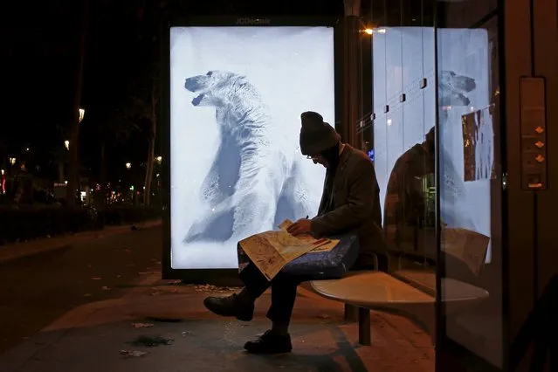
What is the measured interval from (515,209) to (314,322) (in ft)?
13.1

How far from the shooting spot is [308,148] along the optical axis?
495cm

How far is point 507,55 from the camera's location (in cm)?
290

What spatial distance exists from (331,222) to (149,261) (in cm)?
1200

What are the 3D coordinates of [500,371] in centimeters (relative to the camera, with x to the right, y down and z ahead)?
(99, 83, 296)

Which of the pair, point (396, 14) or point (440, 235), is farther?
point (396, 14)

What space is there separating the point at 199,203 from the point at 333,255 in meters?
3.82

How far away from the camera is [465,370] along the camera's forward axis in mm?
3299

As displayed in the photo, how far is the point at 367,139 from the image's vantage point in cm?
752

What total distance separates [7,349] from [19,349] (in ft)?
1.59

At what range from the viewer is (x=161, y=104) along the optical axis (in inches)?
310

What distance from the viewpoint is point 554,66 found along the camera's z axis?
115 inches

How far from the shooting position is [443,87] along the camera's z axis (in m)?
3.47

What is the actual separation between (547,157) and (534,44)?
501 millimetres

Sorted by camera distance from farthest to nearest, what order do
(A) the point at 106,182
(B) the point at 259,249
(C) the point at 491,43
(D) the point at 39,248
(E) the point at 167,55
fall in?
(A) the point at 106,182, (D) the point at 39,248, (E) the point at 167,55, (B) the point at 259,249, (C) the point at 491,43

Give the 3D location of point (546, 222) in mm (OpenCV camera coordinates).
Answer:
(1156, 157, 2875)

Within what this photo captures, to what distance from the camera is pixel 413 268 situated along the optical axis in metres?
6.02

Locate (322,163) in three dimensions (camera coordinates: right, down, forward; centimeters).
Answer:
(34, -17, 510)

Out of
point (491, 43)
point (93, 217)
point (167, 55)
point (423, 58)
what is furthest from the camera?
point (93, 217)

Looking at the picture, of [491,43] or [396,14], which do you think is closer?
[491,43]

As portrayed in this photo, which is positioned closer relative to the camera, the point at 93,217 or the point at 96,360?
the point at 96,360

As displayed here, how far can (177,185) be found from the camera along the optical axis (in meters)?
7.97

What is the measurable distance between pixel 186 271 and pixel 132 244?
15.3m
